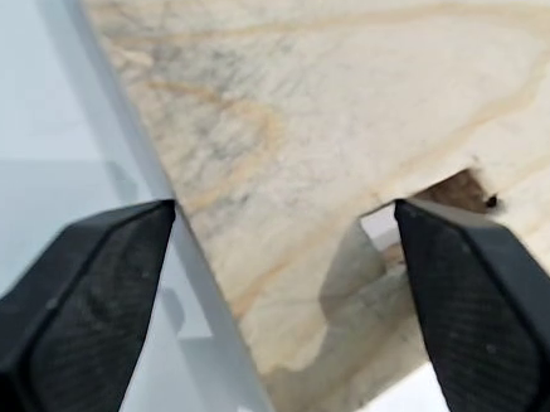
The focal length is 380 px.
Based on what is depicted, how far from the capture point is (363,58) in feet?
0.385

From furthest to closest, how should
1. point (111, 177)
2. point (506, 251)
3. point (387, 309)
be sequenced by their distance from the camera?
point (111, 177) → point (387, 309) → point (506, 251)

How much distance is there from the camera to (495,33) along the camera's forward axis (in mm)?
129

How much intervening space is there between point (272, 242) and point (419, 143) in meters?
0.054

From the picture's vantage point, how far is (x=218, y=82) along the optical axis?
10.7 centimetres

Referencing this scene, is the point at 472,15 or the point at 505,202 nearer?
the point at 505,202

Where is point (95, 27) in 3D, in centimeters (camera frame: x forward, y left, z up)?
(10.8, 5.2, 5.1)

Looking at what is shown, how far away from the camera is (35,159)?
4.72 inches

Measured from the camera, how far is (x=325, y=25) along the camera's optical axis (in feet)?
0.392

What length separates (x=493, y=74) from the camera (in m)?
0.123

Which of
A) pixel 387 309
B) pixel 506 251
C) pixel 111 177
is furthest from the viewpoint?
pixel 111 177

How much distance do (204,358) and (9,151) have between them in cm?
8.8

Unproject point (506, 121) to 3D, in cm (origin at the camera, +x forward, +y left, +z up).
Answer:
(11.7, -7.1, 2.6)

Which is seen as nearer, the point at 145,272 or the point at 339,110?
the point at 145,272

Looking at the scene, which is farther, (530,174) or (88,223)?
(530,174)

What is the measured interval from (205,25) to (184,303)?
83mm

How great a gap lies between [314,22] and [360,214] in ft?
0.211

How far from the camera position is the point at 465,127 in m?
0.116

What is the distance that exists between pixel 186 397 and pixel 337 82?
99mm

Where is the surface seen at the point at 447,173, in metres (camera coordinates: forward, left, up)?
(0.110, -0.050, 0.009)

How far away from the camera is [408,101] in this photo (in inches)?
4.54

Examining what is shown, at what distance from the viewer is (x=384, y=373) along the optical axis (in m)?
0.088

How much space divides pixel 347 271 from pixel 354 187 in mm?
23
